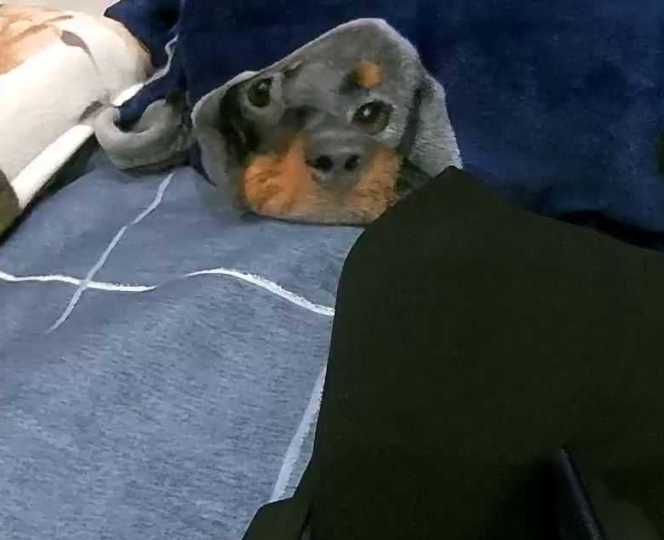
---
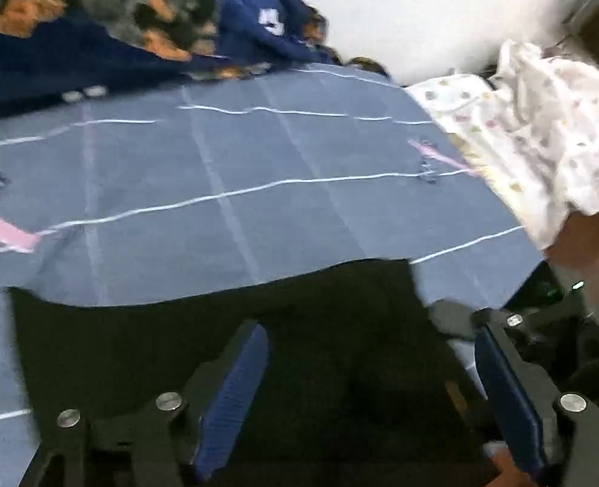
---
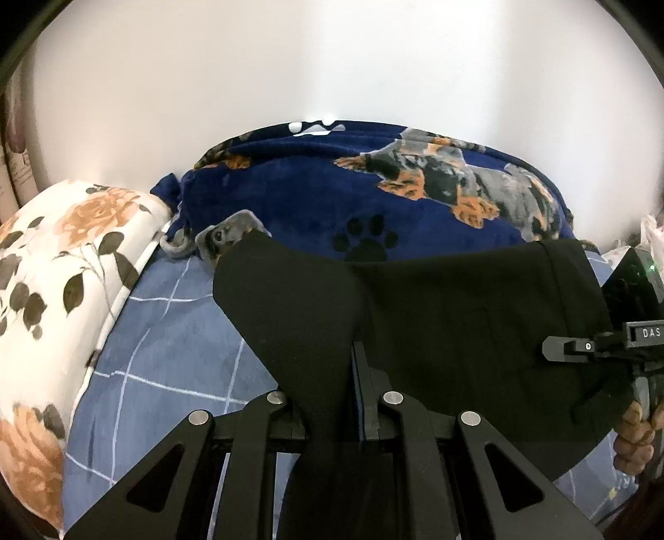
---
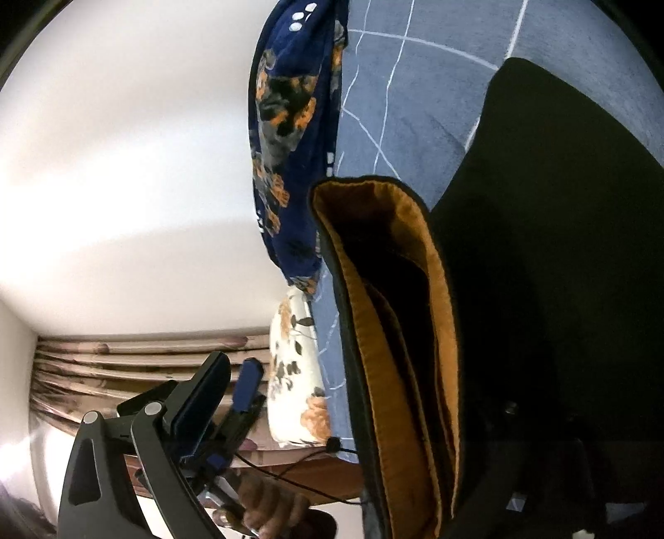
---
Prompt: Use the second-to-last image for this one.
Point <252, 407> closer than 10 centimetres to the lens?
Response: yes

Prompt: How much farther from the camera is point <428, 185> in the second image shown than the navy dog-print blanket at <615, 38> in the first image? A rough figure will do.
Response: 33 centimetres

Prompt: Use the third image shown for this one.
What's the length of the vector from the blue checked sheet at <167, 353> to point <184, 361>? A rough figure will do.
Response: approximately 3 centimetres

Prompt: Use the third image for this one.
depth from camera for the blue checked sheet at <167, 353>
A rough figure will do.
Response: approximately 23 centimetres

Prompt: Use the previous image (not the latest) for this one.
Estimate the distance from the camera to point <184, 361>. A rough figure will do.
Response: approximately 23 centimetres

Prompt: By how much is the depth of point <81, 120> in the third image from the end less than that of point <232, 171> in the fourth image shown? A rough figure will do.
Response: 27 centimetres

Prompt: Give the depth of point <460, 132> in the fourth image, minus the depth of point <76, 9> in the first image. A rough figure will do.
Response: -26 centimetres

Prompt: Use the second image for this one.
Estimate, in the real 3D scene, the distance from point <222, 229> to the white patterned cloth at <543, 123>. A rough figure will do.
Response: approximately 93 centimetres

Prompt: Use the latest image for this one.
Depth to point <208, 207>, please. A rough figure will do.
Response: approximately 66 centimetres

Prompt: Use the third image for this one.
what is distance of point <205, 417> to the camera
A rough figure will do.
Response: approximately 7 centimetres

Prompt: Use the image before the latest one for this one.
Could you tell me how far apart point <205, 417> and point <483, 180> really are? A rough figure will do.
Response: approximately 41 centimetres

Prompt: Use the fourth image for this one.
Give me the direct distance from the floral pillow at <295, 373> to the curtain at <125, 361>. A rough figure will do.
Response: approximately 104 centimetres

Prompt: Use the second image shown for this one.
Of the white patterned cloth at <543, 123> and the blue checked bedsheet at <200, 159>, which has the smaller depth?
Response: the blue checked bedsheet

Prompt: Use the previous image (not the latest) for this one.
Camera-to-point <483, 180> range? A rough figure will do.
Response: approximately 31 centimetres

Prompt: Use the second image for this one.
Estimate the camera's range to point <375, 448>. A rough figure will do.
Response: approximately 22 centimetres

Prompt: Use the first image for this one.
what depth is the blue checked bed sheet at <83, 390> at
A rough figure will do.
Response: approximately 16 centimetres

